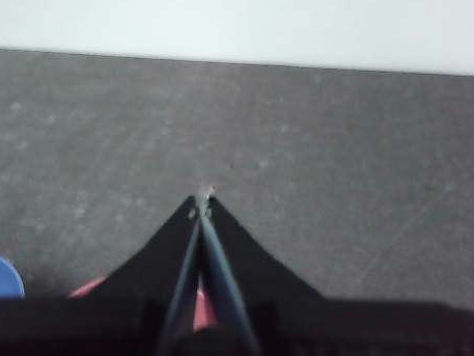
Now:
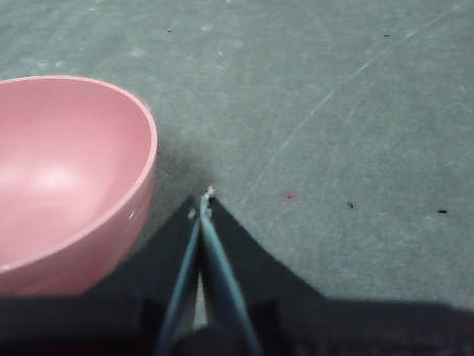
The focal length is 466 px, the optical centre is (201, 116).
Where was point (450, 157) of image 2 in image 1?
out of view
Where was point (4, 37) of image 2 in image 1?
[92, 164]
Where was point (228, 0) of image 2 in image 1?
[283, 128]
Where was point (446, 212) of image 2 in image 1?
out of view
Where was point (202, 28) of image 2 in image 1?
[260, 164]
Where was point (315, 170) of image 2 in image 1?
hidden
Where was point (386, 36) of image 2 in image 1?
[426, 189]
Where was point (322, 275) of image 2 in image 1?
out of view
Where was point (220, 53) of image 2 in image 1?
[277, 198]
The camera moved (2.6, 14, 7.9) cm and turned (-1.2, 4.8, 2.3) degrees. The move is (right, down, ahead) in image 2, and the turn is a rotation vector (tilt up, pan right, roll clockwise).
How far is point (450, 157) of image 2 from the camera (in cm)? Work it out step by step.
Same point in image 1: out of view, so can't triangulate
Estimated depth ≈ 31.5 cm
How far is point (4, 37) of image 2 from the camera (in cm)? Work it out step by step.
Same point in image 1: (92, 164)
Lens distortion: small
Without the rotation = (92, 164) rotated by (1.2, -4.8, -2.3) degrees = (52, 160)
Disparity in y = 160 - 37 = 123 px
Pixels from centre = 160 - 116 = 44 px
Depth = (focal length * move down - pixels from centre * move ahead) / disparity = (466 * 14 - 44 * 7.9) / 123 = (6524 - 347.6) / 123 = 6176.4 / 123 = 50.2 cm
